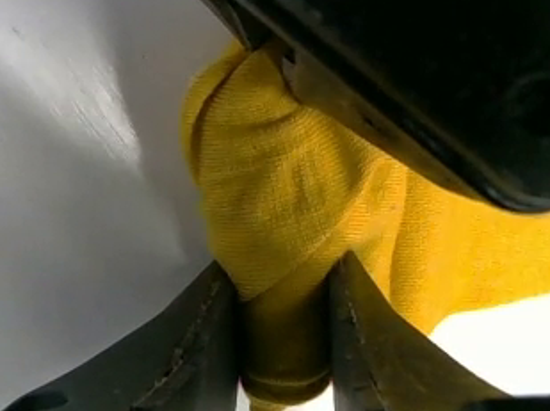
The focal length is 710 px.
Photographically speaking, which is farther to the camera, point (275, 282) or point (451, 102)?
point (275, 282)

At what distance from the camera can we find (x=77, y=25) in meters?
0.126

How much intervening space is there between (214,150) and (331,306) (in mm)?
34

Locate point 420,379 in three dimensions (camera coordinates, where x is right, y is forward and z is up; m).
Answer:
(0.017, 0.082, -0.020)

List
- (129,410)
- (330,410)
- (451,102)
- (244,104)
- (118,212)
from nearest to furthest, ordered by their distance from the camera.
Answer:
(451,102) < (129,410) < (244,104) < (118,212) < (330,410)

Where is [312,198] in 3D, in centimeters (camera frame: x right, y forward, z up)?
(0.6, 11.9, 0.1)

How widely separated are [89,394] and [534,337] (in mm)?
150

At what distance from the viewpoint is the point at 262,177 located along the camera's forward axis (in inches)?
4.57

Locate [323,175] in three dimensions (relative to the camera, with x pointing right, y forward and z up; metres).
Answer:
(0.008, 0.118, 0.005)

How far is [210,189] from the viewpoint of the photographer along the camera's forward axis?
12.0 cm

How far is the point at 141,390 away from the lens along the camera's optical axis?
8.1 centimetres

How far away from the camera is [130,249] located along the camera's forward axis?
0.460ft

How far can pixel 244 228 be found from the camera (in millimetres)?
119

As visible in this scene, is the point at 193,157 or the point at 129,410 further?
the point at 193,157

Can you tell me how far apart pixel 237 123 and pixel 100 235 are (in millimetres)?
39

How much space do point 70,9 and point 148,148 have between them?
0.095 feet

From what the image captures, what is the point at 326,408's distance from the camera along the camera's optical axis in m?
0.171

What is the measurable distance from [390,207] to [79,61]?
63 mm

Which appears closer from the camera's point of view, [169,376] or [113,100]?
[169,376]

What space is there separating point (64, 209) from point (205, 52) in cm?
4.0

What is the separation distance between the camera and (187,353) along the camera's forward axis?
95 millimetres

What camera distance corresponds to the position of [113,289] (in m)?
0.141

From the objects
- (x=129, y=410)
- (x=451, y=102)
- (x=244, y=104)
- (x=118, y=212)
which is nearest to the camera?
(x=451, y=102)
